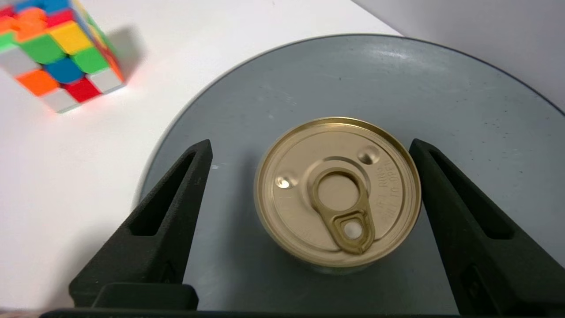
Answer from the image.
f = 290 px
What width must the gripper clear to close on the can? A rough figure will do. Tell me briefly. I'd say 6 centimeters.
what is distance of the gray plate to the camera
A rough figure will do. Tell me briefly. Its depth is about 20 centimeters.
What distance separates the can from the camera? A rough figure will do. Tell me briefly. The can sits about 11 centimeters away.
